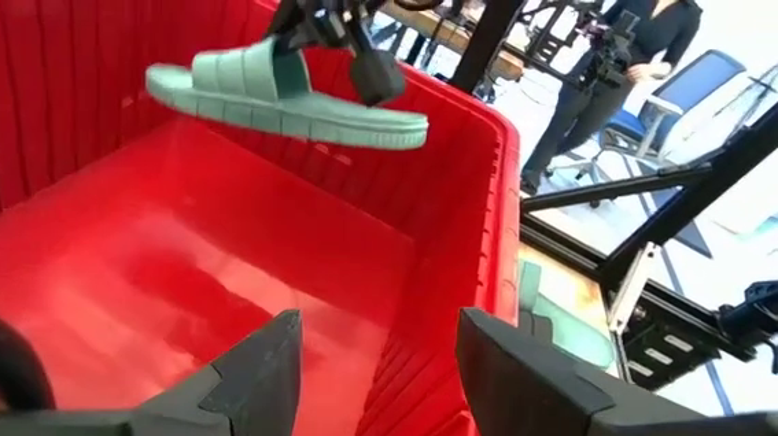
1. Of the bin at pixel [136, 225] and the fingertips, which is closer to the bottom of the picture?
The fingertips.
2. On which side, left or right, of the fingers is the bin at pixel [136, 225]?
Left.
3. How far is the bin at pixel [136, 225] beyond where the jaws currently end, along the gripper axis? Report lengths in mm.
352mm.
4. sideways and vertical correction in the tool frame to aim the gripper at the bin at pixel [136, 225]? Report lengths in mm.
Left by 229mm; down by 79mm.
